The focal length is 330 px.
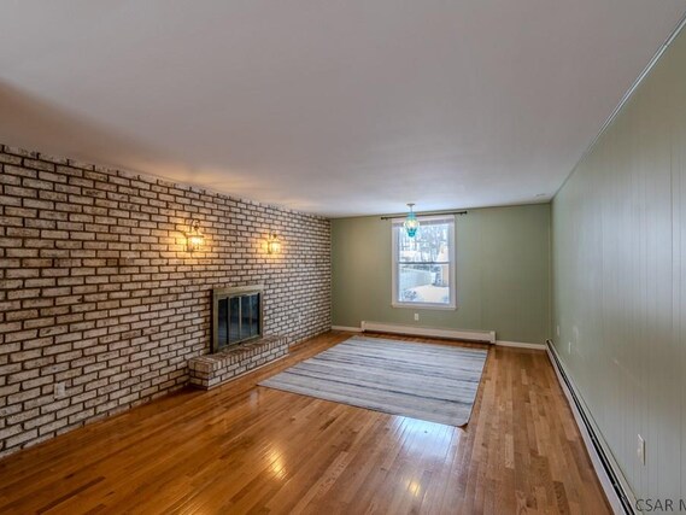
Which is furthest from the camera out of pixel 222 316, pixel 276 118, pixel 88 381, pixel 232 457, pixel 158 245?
pixel 222 316

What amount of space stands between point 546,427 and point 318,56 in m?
3.42

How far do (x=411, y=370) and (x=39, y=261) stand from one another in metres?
4.15

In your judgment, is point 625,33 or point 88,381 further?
point 88,381

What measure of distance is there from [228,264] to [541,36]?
13.4 feet

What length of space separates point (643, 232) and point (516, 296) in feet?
13.9

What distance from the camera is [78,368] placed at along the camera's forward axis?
9.50ft

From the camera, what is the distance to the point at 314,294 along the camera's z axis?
21.5 feet

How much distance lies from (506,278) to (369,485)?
4.51 m

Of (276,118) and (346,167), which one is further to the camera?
(346,167)

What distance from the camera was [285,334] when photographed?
5635 millimetres

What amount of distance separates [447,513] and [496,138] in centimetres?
250

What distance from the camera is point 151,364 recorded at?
3.53m

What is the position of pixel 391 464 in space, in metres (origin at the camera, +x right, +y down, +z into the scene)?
(0.35, 1.51, 2.46)

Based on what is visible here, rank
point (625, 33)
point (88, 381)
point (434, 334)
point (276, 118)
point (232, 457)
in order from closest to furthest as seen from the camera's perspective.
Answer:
1. point (625, 33)
2. point (276, 118)
3. point (232, 457)
4. point (88, 381)
5. point (434, 334)

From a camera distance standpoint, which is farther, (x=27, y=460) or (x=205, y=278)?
(x=205, y=278)

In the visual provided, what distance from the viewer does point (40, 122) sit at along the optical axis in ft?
6.82

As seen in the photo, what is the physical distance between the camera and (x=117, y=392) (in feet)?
10.5

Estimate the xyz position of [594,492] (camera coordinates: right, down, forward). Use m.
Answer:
(1.59, 1.49, 2.20)

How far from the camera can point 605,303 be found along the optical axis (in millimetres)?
2435

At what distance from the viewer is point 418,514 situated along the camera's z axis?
6.51ft

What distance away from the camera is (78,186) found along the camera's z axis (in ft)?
9.57

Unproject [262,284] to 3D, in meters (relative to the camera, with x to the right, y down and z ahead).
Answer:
(-1.27, 0.41, 5.15)
